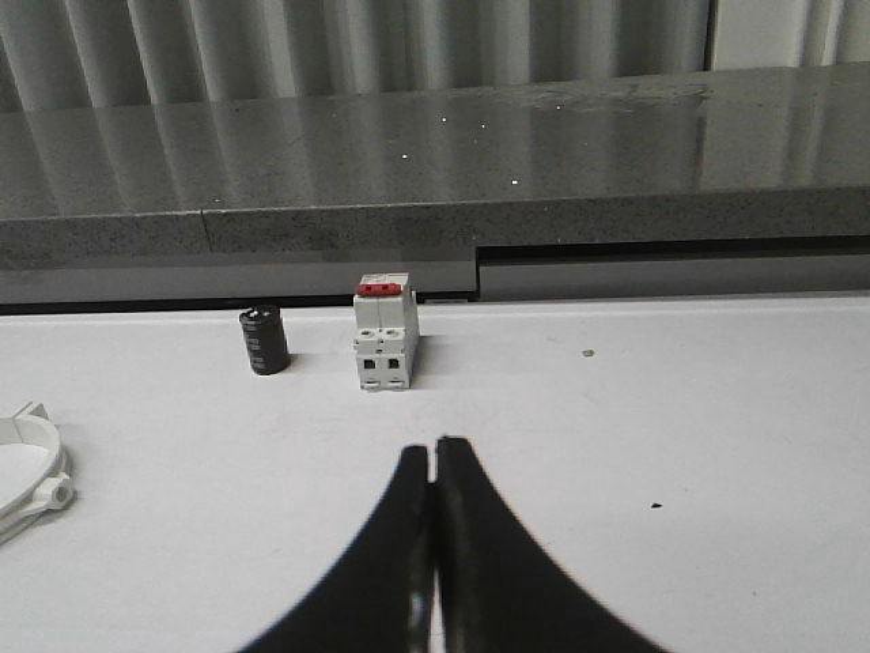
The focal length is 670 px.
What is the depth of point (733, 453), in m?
0.391
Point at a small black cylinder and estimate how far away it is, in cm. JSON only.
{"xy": [261, 320], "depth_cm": 48.8}
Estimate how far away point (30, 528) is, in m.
0.380
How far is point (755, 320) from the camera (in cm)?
52.5
